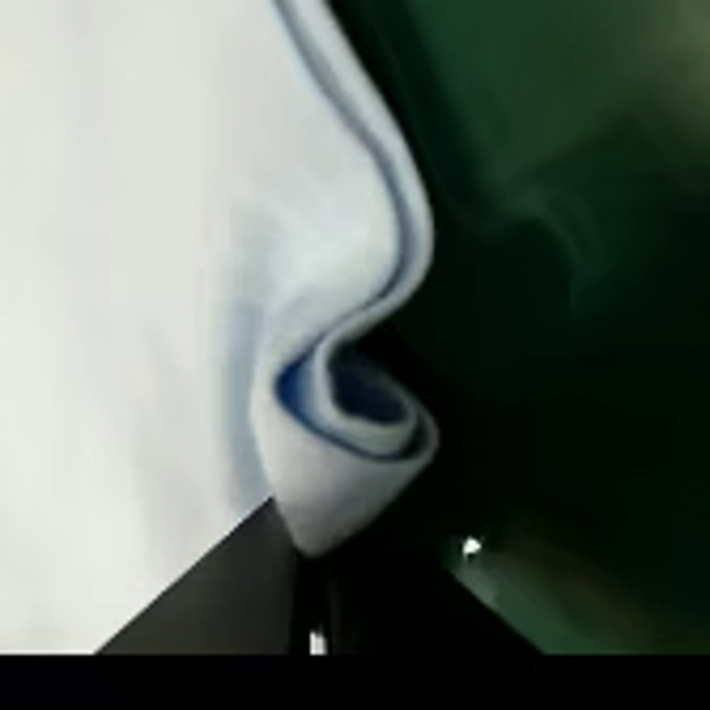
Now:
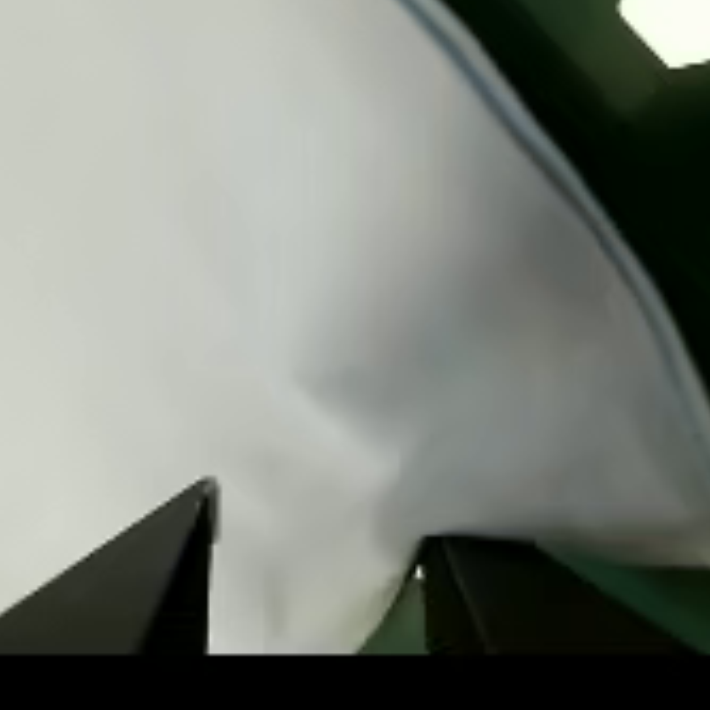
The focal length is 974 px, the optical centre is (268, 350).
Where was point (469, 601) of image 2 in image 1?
on the gripper
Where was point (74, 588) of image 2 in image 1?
on the gripper
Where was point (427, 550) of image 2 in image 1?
on the gripper
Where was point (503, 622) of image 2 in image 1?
on the gripper
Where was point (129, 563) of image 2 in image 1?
on the gripper
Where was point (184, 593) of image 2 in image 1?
on the gripper
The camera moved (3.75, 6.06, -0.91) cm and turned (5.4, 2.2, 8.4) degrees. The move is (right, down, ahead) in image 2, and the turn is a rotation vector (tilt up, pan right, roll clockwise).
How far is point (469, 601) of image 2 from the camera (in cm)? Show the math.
Match in image 1: it moves with the camera, so can't triangulate
Estimated depth: about 12.9 cm
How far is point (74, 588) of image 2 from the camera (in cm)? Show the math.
Match in image 1: it moves with the camera, so can't triangulate
Estimated depth: about 12.0 cm
